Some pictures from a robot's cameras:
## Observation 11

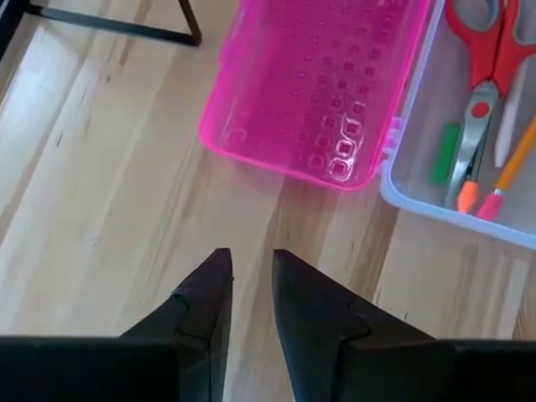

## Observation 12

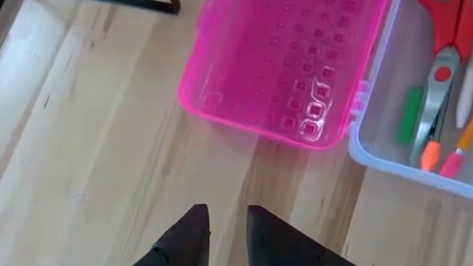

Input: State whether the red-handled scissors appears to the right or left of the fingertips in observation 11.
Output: Right
